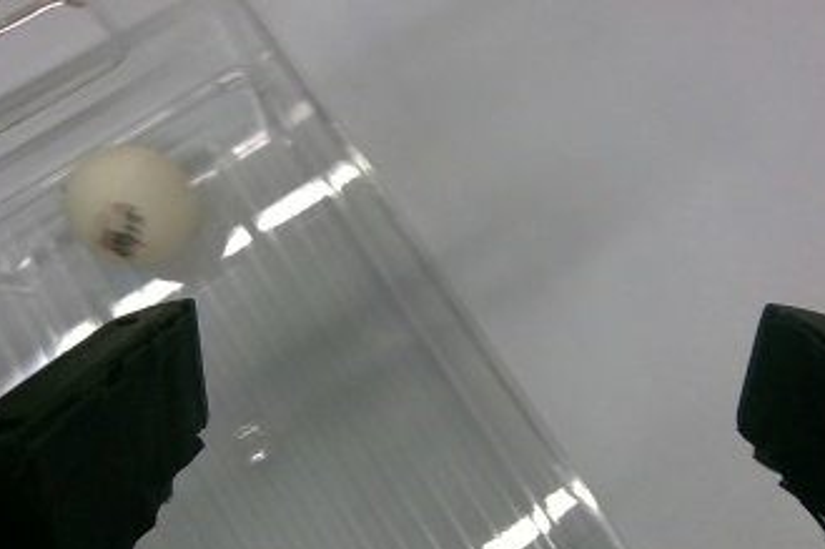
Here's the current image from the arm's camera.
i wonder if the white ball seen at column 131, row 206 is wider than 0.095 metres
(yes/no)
no
